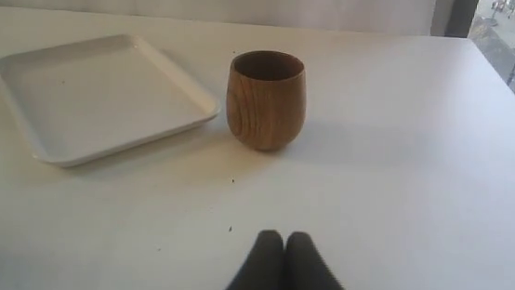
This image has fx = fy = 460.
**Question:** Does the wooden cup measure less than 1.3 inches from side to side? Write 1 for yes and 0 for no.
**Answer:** 0

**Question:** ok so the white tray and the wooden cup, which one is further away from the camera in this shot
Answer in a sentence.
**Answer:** Depth comparison of the white tray and the wooden cup: the farther is the white tray.

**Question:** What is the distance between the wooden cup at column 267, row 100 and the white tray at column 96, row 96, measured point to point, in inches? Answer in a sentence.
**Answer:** The 3D distance between the wooden cup and the white tray comes to 8.6 inches.

